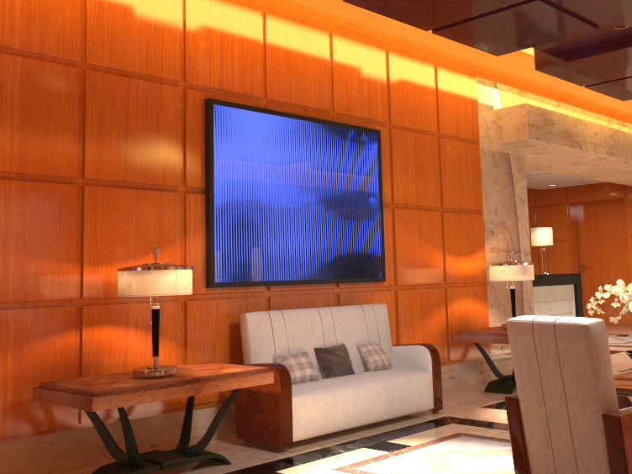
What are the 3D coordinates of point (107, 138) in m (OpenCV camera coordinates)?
(-1.44, -0.69, 5.20)

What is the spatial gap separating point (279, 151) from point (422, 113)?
2.12m

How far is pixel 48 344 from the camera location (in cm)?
486

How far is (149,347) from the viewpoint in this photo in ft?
17.5

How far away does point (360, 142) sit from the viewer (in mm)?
6919

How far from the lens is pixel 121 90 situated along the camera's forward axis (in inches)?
208

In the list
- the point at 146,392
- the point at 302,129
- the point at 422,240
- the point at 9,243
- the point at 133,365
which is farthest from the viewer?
the point at 422,240

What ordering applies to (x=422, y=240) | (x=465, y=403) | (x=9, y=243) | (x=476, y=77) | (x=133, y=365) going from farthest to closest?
(x=476, y=77) → (x=422, y=240) → (x=465, y=403) → (x=133, y=365) → (x=9, y=243)

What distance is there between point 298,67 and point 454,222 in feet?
8.41

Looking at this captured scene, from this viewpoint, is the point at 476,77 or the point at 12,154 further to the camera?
the point at 476,77

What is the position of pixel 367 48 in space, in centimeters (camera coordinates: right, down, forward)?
(50, -184, 715)

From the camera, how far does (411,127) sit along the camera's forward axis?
754 cm

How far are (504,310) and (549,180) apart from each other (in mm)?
6216

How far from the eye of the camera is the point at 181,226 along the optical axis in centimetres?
561

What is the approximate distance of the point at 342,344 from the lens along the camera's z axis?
6171mm

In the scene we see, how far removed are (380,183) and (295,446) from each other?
2.71 m

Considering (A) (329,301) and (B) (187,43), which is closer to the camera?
(B) (187,43)

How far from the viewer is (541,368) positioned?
11.1 feet

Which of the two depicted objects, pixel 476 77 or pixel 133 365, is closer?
pixel 133 365

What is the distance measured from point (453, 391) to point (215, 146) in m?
3.65

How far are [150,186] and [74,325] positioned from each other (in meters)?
1.11

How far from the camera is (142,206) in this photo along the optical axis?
536 centimetres

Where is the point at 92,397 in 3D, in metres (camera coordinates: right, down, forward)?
(-1.20, 0.85, 4.14)
